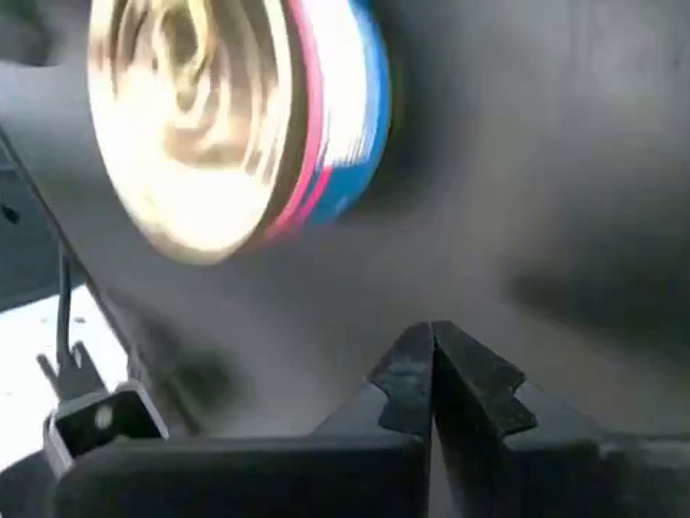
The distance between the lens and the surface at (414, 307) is 146 millimetres.
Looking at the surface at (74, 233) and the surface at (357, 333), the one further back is the surface at (74, 233).
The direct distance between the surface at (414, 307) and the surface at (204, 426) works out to 160 millimetres.
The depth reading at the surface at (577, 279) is 111 millimetres.
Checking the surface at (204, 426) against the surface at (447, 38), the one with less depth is the surface at (447, 38).
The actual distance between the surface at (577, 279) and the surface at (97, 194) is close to 260 millimetres.
